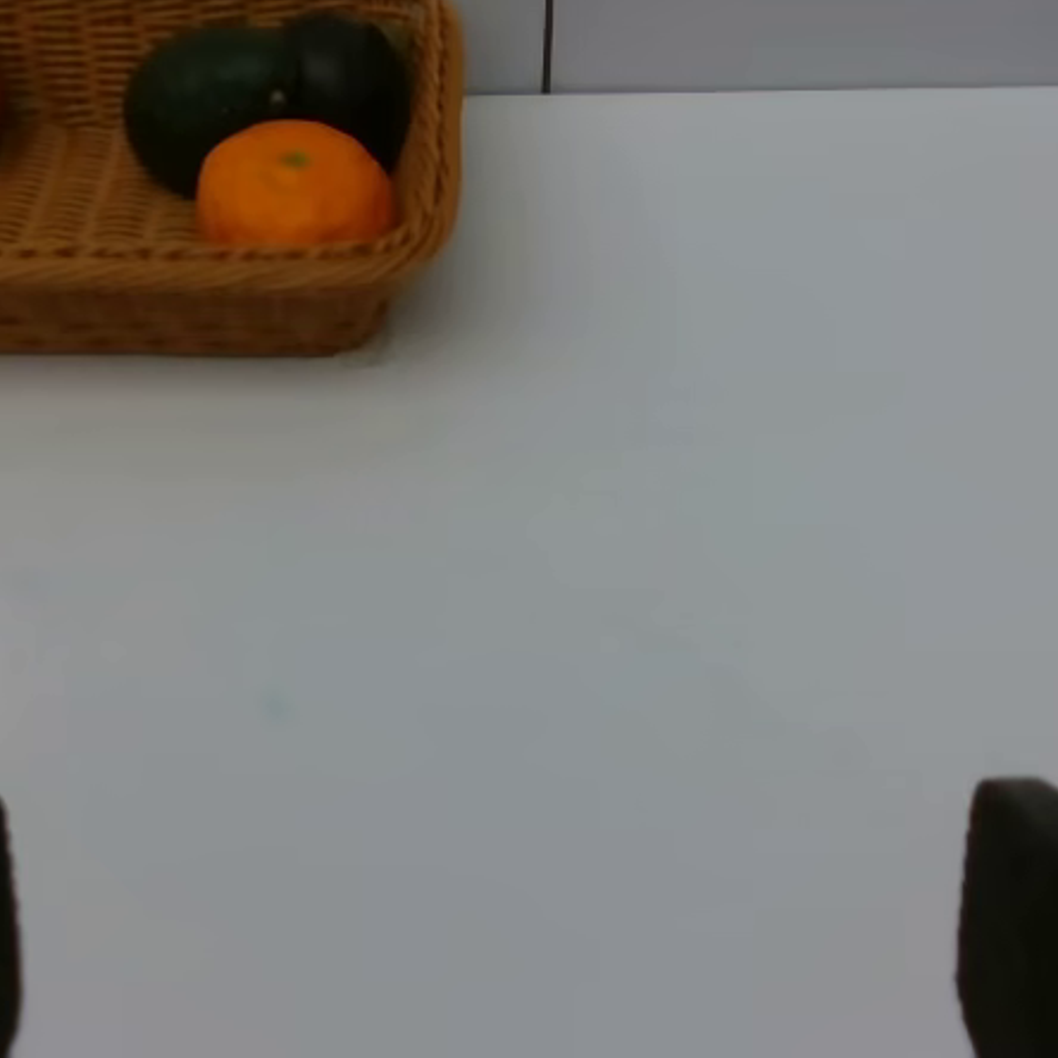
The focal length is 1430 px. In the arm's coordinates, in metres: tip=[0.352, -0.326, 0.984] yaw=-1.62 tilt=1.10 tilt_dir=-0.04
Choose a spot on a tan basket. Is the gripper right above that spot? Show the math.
Tan basket: at (46, 299)
Where the gripper would land: below the image
Error right in the image ≈ -0.153 m
Error up in the image ≈ 0.339 m
Image right, in the arm's axes = (cos(yaw), sin(yaw)) = (cos(-1.62), sin(-1.62)) = (-0.049, -0.999)
Image up, in the arm's axes = (-sin(yaw), cos(yaw)) = (0.999, -0.049)
Move = error right × image right + error up × image up = -0.153 × (-0.049, -0.999) + 0.339 × (0.999, -0.049) = (0.346, 0.136) m
Goal = tip + move = (0.352, -0.326) + (0.346, 0.136) = (0.698, -0.190) m
Distance to move = √(0.346² + 0.136²) = 0.372 m
Lined up (within 0.02 m)? 0.372 ≥ 0.02, so no
